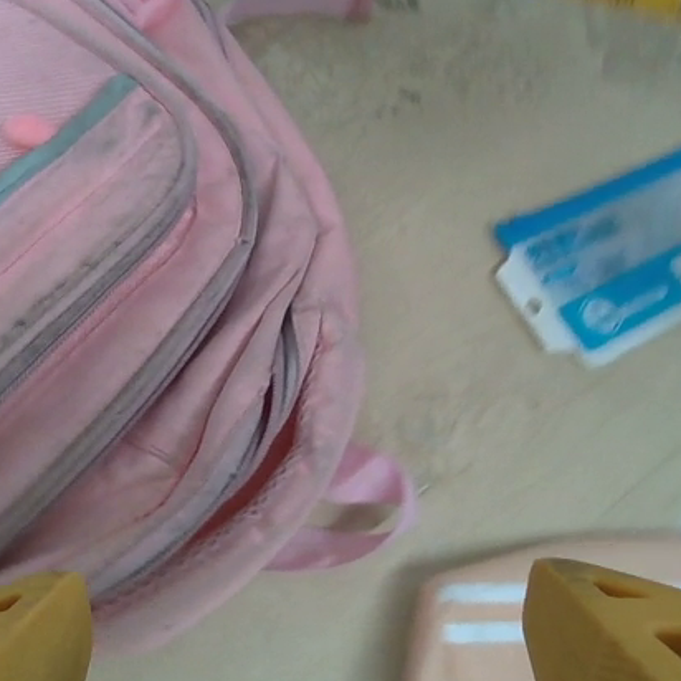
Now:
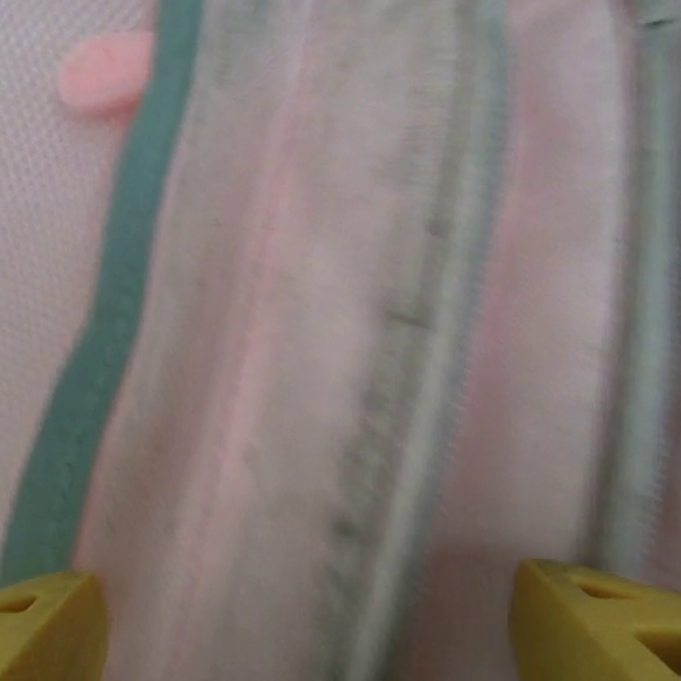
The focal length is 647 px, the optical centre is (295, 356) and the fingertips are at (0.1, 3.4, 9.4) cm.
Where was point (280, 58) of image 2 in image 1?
[102, 168]
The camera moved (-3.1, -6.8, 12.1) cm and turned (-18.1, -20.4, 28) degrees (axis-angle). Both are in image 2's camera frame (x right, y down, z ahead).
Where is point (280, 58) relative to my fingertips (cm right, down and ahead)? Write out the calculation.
Match in image 1: (102, 168)
Lens distortion: small
Corrected for the turn = (102, 168) rotated by (18.1, 20.4, -28) degrees = (201, 16)
Shift in x = 201 − 280 = -79 px
Pixels from centre = 201 − 295 = -94 px
Depth = (focal length × move right − pixels from centre × move ahead) ÷ shift = (647 × (-3.1) − (-94) × 12.1) ÷ (-79) = (-2005.7 − (-1137.4)) ÷ (-79) = -868.3 ÷ (-79) = 11.0 cm
Right of the camera = (x − centre x) × depth ÷ focal length = (280 − 295) × 11.0 ÷ 647 = -0.3 cm
Down from the camera = (y − centre y) × depth ÷ focal length = (58 − 356) × 11.0 ÷ 647 = -5.1 cm
From the fingertips = (right, down, depth) − fingertips = (-0.3, -5.1, 11.0) − (0.1, 3.4, 9.4) = (-0.4, -8.5, 1.6) cm
Between the fingers? no
